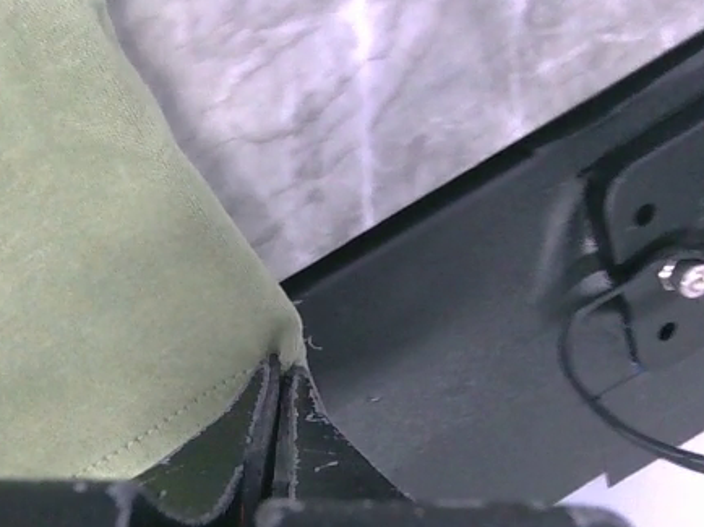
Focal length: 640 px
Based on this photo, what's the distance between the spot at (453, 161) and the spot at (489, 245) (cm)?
about 2.4cm
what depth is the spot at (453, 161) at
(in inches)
about 5.9in
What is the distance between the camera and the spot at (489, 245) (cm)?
about 16.0cm
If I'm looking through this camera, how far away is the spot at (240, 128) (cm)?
about 13.0cm
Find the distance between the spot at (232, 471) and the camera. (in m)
about 0.082m
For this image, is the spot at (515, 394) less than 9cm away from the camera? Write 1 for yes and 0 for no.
0
